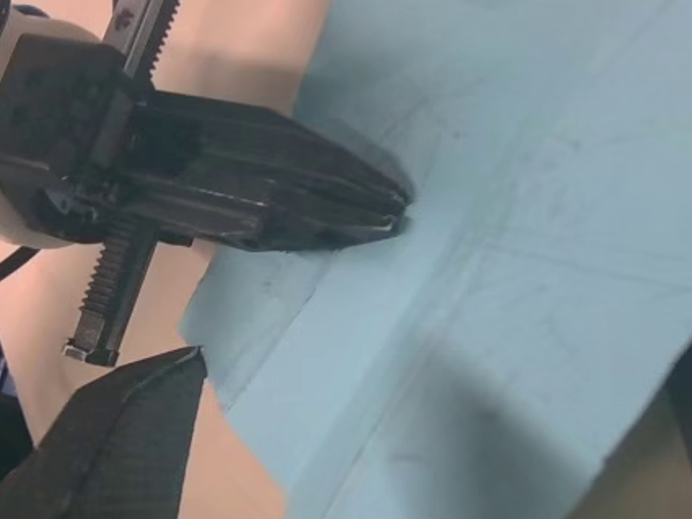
depth of the spot at pixel (380, 446)
I need it in metres. Format: JSON Answer: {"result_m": 0.120}
What's the camera depth reading for the spot at pixel (684, 485) in metres? Format: JSON Answer: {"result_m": 0.082}
Depth of the spot at pixel (448, 23) from the viewer in metres? Format: JSON Answer: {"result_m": 0.143}
Depth-wise, which is further back, the spot at pixel (259, 5) or the spot at pixel (344, 420)? Format: JSON Answer: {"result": "spot at pixel (259, 5)"}
which one is more distant the spot at pixel (210, 254) or the spot at pixel (36, 65)
Format: JSON Answer: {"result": "spot at pixel (210, 254)"}
Measure the straight-line distance from the spot at pixel (684, 485) to the spot at pixel (344, 420). I need it in metres. Format: JSON Answer: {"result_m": 0.070}
